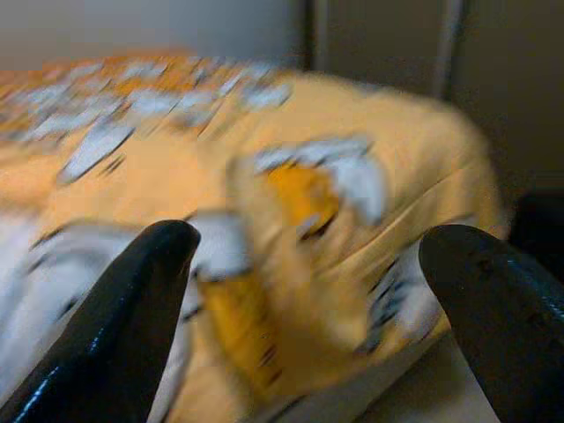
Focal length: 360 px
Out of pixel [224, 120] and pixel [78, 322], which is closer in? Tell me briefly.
Going with pixel [78, 322].
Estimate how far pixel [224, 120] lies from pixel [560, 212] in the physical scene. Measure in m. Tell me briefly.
Just about 0.799 m.
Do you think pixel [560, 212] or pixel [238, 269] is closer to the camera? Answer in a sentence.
The nearer one is pixel [238, 269].
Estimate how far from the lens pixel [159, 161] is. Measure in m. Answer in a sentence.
I'd say 0.393 m.
